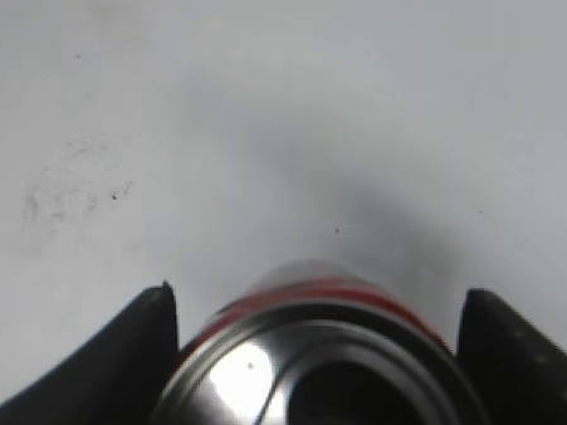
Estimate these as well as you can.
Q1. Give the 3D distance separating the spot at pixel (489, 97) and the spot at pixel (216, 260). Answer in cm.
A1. It comes to 16.8cm.

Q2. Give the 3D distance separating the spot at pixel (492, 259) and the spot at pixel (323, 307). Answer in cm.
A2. It comes to 24.5cm.

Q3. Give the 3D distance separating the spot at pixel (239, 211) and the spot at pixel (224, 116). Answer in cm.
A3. It comes to 4.9cm.

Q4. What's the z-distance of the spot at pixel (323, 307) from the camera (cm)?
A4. 9.4cm from the camera.

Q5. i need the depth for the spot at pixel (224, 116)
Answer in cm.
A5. The camera is 31.0cm from the spot at pixel (224, 116).

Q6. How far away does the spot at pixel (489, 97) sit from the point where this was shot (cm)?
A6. Maybe 32.5cm.

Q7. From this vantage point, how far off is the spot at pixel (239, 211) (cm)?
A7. Maybe 30.7cm.

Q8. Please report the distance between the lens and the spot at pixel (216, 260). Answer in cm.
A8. 30.3cm or so.

